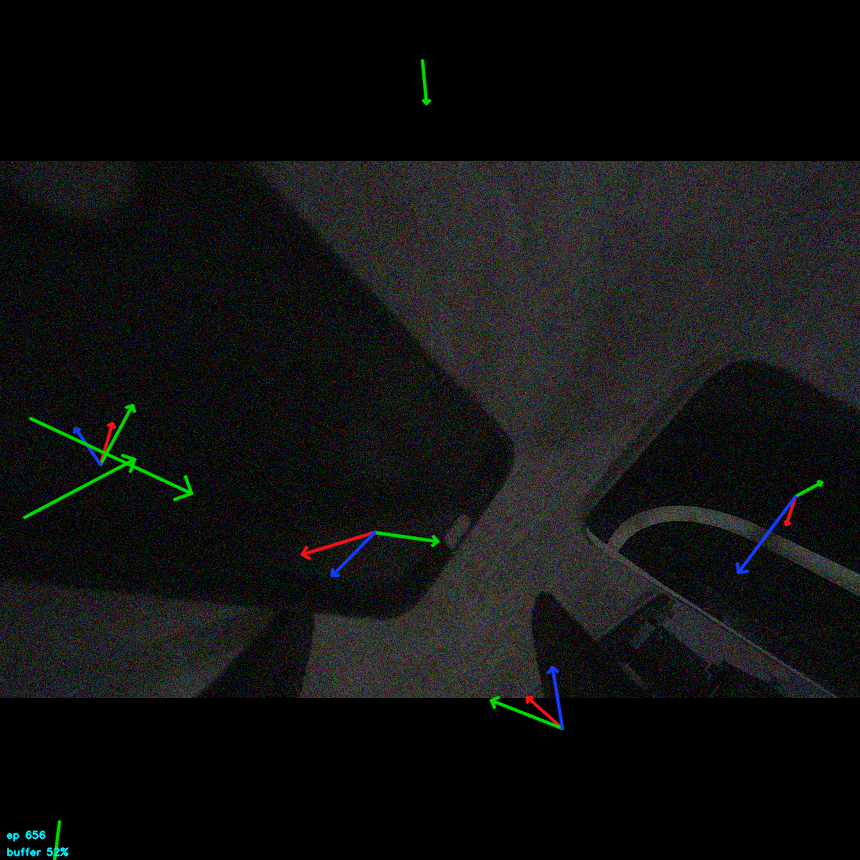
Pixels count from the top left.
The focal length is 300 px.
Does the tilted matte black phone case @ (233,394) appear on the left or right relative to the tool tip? Left.
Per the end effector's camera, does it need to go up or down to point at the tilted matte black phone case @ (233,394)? Up.
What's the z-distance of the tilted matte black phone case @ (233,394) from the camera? 6.4 cm.
